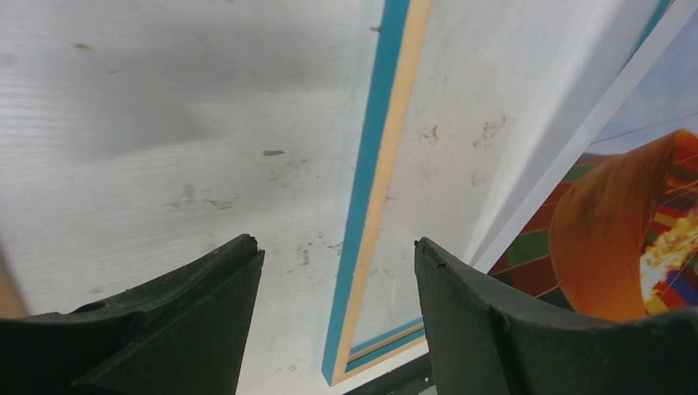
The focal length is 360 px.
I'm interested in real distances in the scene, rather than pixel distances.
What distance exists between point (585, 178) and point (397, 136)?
0.21m

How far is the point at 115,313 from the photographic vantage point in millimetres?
68

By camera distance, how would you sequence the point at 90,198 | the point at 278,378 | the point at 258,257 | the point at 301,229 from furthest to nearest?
the point at 278,378
the point at 301,229
the point at 90,198
the point at 258,257

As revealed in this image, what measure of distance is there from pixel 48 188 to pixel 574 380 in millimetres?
198

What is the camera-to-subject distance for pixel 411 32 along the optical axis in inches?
7.39

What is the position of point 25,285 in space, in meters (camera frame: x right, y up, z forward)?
(-0.158, -0.041, 0.173)

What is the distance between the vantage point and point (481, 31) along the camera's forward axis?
0.24 m

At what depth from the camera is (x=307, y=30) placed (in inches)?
7.00

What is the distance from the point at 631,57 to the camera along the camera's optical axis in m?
0.35

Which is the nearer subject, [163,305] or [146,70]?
[163,305]

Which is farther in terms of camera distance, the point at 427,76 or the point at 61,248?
the point at 427,76

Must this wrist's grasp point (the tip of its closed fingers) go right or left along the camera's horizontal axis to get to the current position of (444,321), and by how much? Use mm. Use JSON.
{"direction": "right", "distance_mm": 33}

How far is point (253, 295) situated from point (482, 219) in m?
0.30

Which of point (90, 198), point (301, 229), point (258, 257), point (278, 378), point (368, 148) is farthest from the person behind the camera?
point (278, 378)

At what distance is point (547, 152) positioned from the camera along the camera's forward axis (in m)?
0.38

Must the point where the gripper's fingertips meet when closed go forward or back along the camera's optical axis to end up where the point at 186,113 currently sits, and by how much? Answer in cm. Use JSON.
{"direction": "forward", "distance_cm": 2.0}

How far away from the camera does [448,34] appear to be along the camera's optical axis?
0.737ft

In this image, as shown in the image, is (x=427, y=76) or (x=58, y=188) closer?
(x=58, y=188)

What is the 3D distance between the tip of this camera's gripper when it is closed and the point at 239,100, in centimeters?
8.9

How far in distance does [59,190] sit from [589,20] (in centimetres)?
38.5

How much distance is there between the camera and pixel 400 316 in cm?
40.9

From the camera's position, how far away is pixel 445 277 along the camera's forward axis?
0.10 meters

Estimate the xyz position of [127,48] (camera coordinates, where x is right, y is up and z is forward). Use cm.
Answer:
(-9.0, 6.3, 14.4)

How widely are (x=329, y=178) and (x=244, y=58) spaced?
0.10 metres

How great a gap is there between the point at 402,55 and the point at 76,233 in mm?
189

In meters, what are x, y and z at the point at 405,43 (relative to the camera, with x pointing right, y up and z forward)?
(0.031, 0.085, 0.189)

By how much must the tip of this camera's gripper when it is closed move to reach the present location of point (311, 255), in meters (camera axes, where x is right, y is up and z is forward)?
(-0.022, -0.024, 0.124)
